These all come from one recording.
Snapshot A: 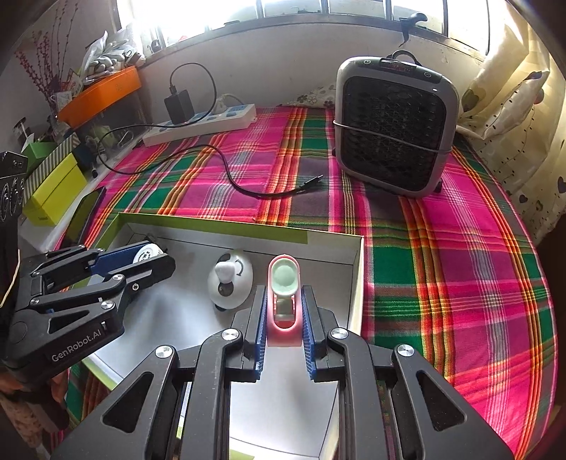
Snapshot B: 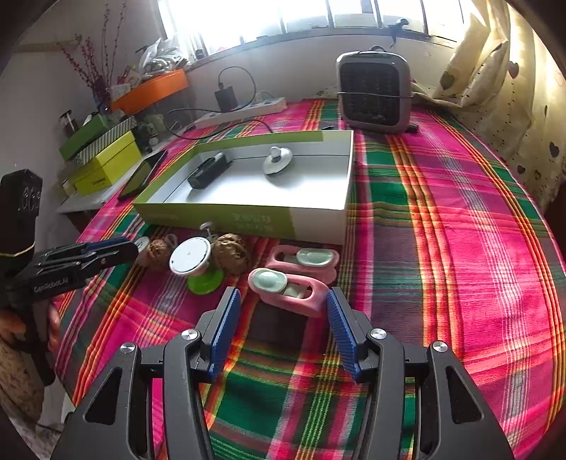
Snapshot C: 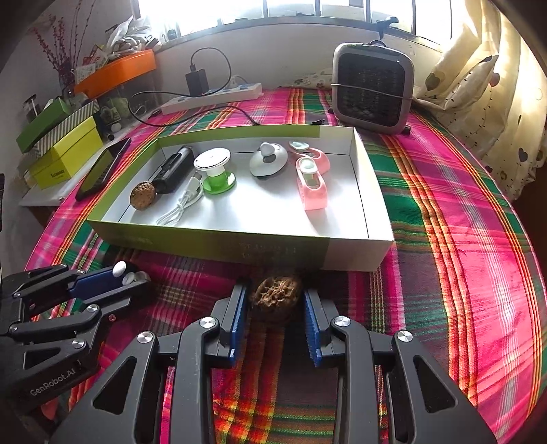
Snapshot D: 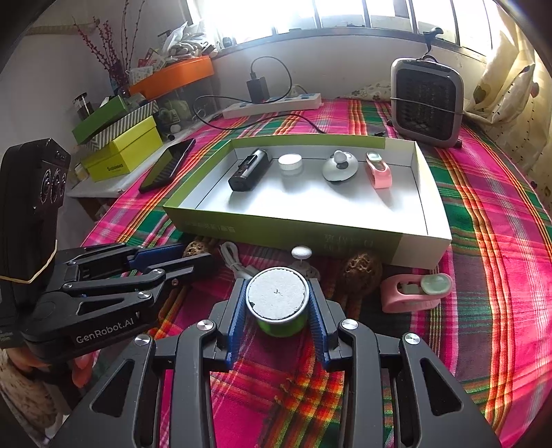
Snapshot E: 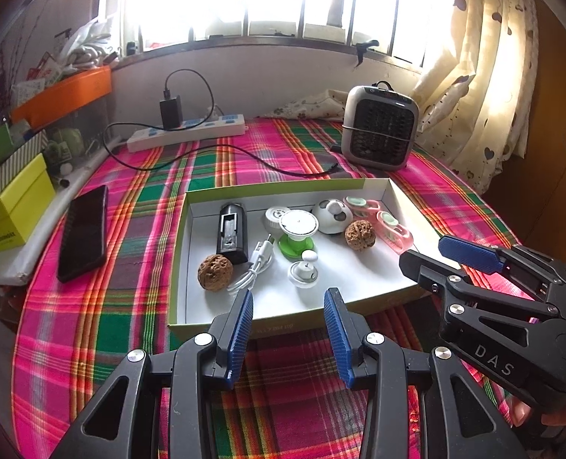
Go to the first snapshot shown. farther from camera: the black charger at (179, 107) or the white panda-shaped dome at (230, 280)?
the black charger
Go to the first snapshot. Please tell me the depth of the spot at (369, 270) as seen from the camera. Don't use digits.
sixteen centimetres
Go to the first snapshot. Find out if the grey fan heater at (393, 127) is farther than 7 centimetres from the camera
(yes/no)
yes
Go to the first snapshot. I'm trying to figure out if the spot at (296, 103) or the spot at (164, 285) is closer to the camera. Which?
the spot at (164, 285)
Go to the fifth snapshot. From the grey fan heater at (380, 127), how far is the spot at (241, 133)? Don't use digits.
twenty-six centimetres
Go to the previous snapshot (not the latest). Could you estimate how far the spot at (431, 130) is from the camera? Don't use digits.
twenty-two centimetres
